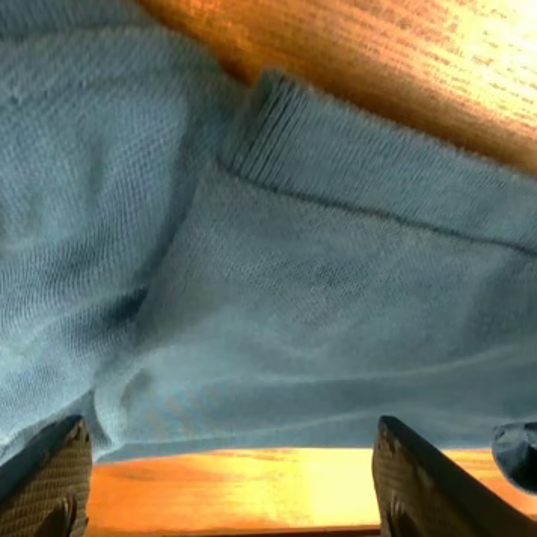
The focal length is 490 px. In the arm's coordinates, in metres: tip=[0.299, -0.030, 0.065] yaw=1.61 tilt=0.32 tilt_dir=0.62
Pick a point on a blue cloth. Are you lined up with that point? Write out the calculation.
Blue cloth: at (190, 258)
Spot straight below the gripper: (197, 251)
Offset right in the picture ≈ -0.002 m
Offset up in the picture ≈ -0.003 m
Picture right, in the arm's axes = (cos(yaw), sin(yaw)) = (cos(1.61), sin(1.61)) = (-0.039, 0.999)
Picture up, in the arm's axes = (-sin(yaw), cos(yaw)) = (-0.999, -0.039)
Move = offset right × picture right + offset up × picture up = -0.002 × (-0.039, 0.999) + (-0.003) × (-0.999, -0.039) = (0.003, -0.002) m
Target = tip + move = (0.299, -0.030) + (0.003, -0.002) = (0.302, -0.032) m
Length of the move = √(0.003² + (-0.002)²) = 0.004 m
Lined up (within 0.02 m)? 0.004 < 0.02, so yes
